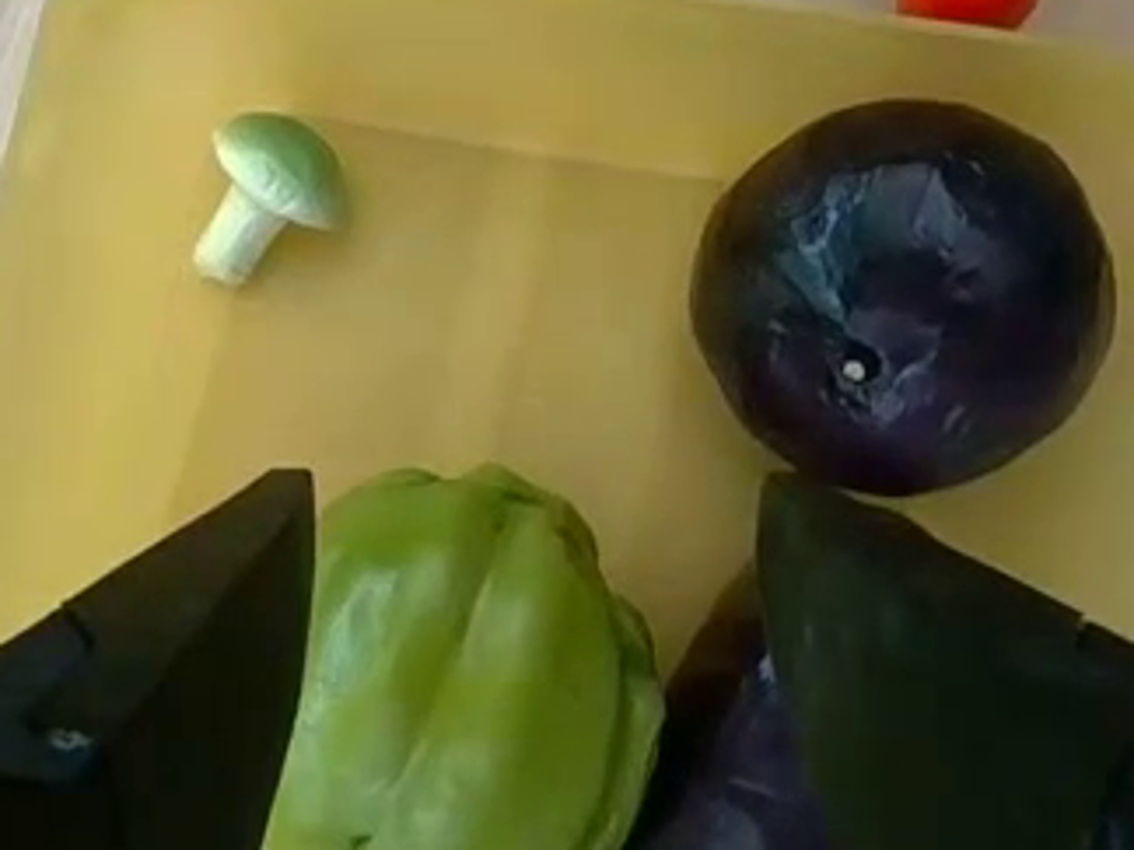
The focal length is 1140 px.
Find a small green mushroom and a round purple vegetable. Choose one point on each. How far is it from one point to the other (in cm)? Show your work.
Small green mushroom: pixel (267, 190), depth ≈ 22.7 cm
Round purple vegetable: pixel (904, 295), depth ≈ 17.7 cm
Gap across the image ≈ 10.9 cm
Depth gap = 22.7 − 17.7 = 5.0 cm
Distance = √(gap across the image² + depth gap²) = √(10.9² + 5.0²) = 12.0 cm
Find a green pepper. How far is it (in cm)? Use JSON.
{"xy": [453, 704], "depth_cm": 16.9}
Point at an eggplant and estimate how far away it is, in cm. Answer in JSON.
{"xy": [736, 813], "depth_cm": 18.2}
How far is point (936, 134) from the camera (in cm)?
18.4
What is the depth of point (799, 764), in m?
0.182
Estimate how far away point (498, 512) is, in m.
0.180
